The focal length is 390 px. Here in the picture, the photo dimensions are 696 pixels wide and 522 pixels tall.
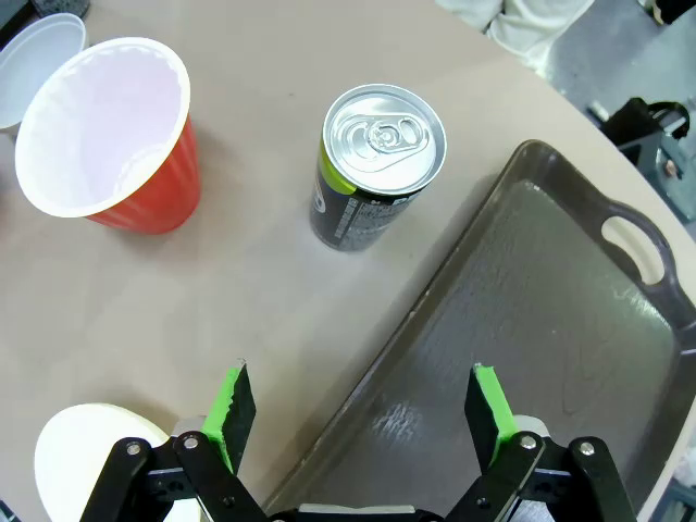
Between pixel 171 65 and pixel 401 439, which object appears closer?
pixel 171 65

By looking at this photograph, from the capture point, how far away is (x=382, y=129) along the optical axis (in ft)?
0.498

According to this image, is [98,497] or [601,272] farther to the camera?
[601,272]

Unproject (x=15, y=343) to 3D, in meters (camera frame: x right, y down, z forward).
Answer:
(-0.255, 0.055, 0.216)

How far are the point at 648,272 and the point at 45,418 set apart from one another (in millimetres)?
515

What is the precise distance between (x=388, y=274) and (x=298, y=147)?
0.109m

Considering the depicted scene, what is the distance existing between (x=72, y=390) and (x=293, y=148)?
0.235 metres

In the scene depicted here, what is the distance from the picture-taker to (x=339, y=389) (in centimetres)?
24.6

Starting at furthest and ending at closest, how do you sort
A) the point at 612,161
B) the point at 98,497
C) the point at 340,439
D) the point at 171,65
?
the point at 612,161, the point at 340,439, the point at 171,65, the point at 98,497

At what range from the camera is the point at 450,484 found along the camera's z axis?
0.785ft

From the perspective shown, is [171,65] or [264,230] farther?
[264,230]

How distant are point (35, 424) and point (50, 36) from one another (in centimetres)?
34.0

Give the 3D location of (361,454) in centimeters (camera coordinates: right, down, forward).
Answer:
(0.5, 11.9, 23.6)

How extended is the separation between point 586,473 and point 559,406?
0.697ft

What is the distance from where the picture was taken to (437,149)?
0.508 ft

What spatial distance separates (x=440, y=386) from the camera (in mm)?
250

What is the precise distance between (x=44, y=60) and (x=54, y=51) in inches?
0.52

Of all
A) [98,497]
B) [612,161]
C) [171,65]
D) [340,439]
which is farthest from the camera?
[612,161]

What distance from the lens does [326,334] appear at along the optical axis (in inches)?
9.85

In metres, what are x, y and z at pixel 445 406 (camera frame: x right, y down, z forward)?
(0.061, 0.091, 0.248)

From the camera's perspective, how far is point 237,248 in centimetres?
25.1

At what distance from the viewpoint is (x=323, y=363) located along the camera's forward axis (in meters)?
0.247

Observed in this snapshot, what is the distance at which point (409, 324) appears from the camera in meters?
0.229
